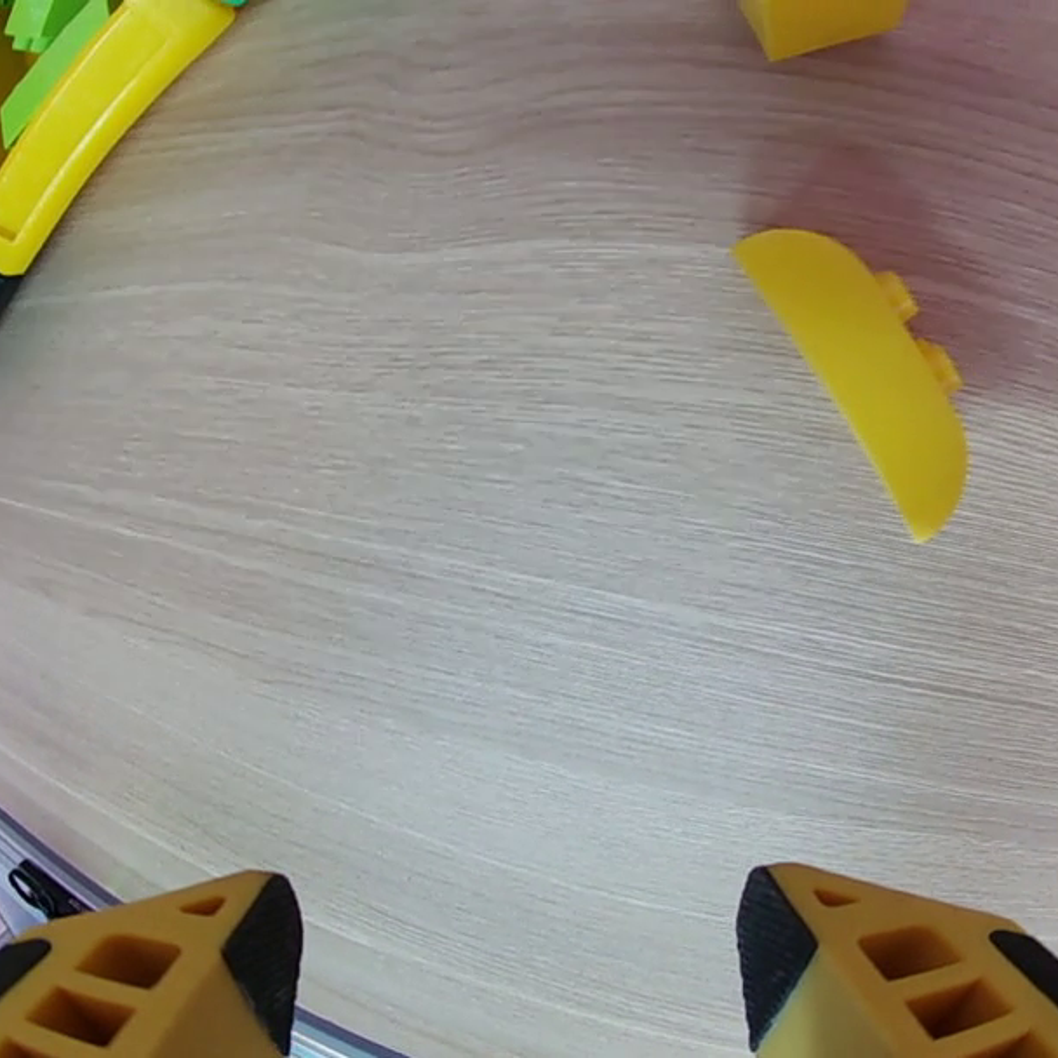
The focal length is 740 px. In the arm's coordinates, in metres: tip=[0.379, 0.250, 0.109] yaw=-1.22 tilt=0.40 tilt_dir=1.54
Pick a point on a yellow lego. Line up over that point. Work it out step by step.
Yellow lego: at (888, 380)
Spot straight below the gripper: (669, 625)
Gap right in the picture ≈ 0.042 m
Gap up in the picture ≈ 0.066 m
Picture right, in the arm's axes = (cos(yaw), sin(yaw)) = (cos(-1.22), sin(-1.22)) = (0.344, -0.939)
Picture up, in the arm's axes = (-sin(yaw), cos(yaw)) = (0.939, 0.344)
Move = gap right × picture right + gap up × picture up = 0.042 × (0.344, -0.939) + 0.066 × (0.939, 0.344) = (0.076, -0.017) m
Goal = tip + move = (0.379, 0.250) + (0.076, -0.017) = (0.455, 0.233) m
Distance to move = √(0.076² + (-0.017)²) = 0.078 m
Lined up before moving (within 0.02 m)? 0.078 ≥ 0.02, so no
